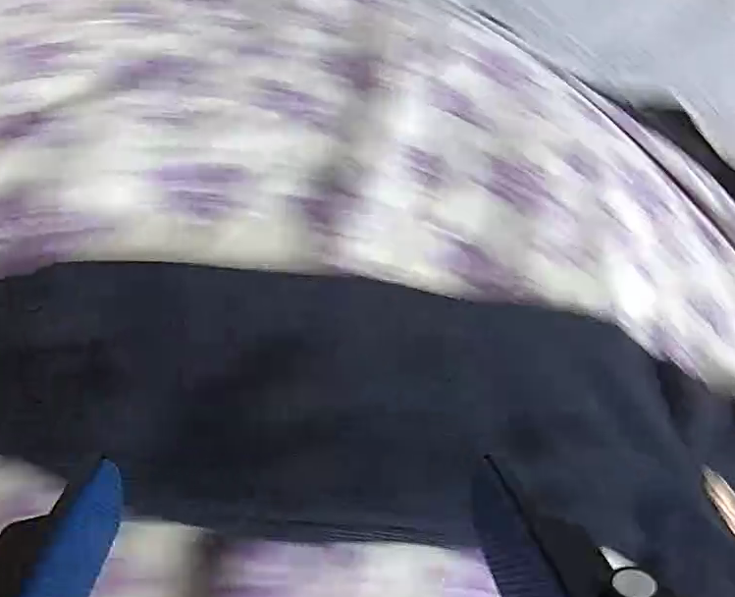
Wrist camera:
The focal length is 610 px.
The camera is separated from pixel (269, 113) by 320 mm.
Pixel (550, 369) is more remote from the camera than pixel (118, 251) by 45 mm.
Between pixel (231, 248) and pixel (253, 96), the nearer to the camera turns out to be pixel (231, 248).
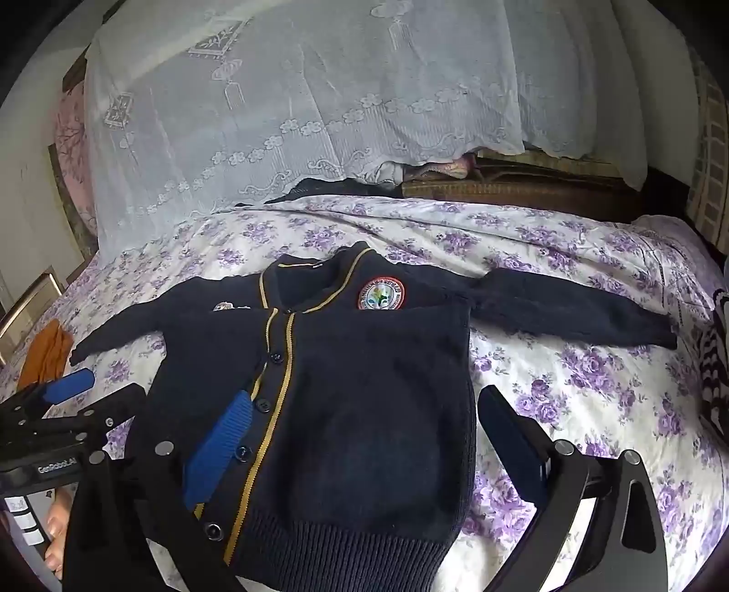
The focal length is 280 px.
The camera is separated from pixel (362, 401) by 215 mm.
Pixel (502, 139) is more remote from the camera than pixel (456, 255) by 104 mm.
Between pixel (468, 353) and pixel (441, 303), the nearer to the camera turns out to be pixel (468, 353).
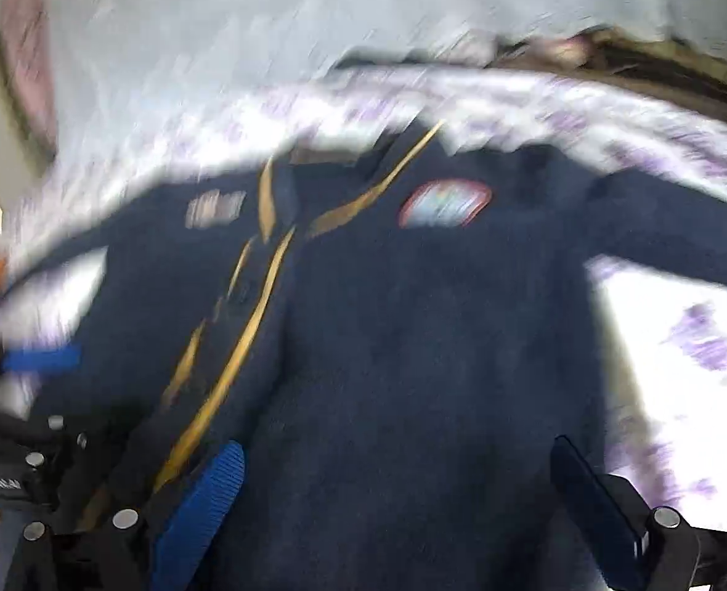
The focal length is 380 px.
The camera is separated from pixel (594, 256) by 174 mm.
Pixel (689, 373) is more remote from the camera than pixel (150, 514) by 46 mm.
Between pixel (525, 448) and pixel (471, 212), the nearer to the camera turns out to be pixel (525, 448).
